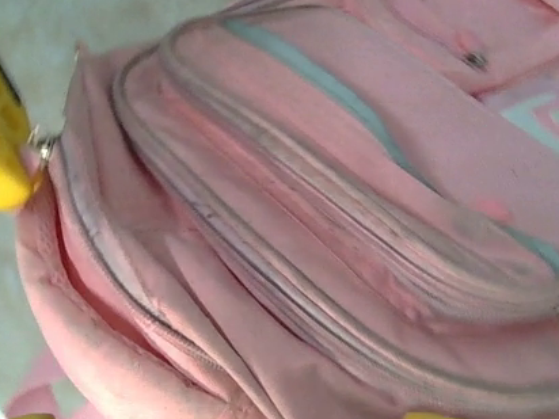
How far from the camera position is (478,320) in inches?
7.78

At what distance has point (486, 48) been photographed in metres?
0.37

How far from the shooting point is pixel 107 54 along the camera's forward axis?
273 millimetres

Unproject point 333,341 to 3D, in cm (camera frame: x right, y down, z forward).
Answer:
(1.8, 4.5, 18.5)

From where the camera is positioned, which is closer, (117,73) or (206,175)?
(206,175)

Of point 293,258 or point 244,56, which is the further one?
point 244,56

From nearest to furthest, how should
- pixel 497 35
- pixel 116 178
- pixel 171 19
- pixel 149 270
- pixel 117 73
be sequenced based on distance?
pixel 149 270 → pixel 116 178 → pixel 117 73 → pixel 497 35 → pixel 171 19

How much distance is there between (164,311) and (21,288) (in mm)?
238

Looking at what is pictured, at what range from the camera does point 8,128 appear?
197 mm

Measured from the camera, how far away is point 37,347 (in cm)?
33.8

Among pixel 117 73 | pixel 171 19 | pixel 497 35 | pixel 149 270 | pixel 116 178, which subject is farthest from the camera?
pixel 171 19

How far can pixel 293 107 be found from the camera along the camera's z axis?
9.61 inches

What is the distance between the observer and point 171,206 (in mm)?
214

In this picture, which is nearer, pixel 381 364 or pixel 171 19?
pixel 381 364

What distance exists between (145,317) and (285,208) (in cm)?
7.4

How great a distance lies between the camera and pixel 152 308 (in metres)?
0.17

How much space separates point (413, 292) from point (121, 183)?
0.393 ft

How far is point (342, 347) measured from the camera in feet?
0.60

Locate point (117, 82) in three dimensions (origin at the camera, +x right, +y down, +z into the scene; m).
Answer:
(-0.079, -0.062, 0.256)

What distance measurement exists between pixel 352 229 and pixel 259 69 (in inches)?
3.93

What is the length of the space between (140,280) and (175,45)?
0.476 feet

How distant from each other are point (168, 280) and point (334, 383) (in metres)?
0.07

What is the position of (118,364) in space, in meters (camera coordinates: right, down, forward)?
(-0.055, 0.053, 0.175)
